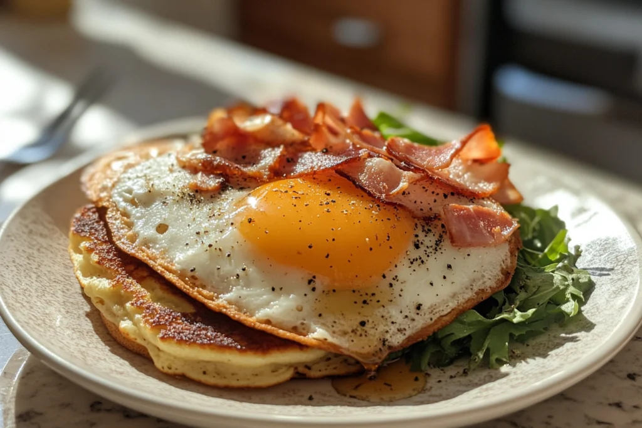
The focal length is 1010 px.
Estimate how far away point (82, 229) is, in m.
0.275
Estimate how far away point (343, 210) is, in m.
0.262
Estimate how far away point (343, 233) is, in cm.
25.7
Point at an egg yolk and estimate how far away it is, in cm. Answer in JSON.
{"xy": [325, 229], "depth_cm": 25.7}
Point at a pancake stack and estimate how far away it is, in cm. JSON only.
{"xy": [290, 244], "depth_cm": 25.4}
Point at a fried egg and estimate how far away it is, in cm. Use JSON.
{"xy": [303, 257], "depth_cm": 25.2}
